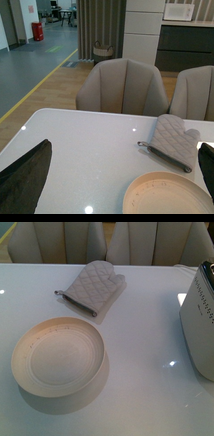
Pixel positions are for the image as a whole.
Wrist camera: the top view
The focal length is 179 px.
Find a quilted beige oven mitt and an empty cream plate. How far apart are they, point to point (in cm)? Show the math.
Quilted beige oven mitt: pixel (172, 140), depth ≈ 58.5 cm
Empty cream plate: pixel (166, 196), depth ≈ 43.4 cm
Difference in the image plane ≈ 13.2 cm
Depth difference = 58.5 − 43.4 = 15.1 cm
Distance = √(difference in the image plane² + depth difference²) = √(13.2² + 15.1²) = 20.1 cm
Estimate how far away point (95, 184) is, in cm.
47.0
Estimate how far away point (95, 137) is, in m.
0.65
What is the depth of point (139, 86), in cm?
89.4
